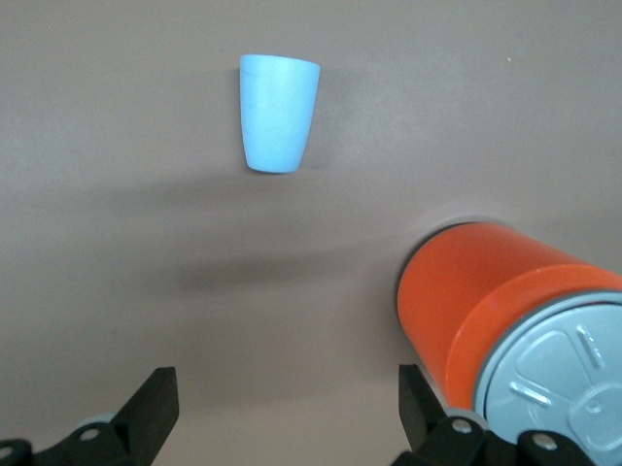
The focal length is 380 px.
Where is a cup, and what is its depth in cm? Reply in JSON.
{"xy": [278, 111], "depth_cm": 35.6}
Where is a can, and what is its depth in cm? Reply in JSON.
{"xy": [497, 320], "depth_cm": 27.4}
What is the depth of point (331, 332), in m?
0.47
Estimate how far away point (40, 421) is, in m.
0.49
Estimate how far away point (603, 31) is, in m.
0.40
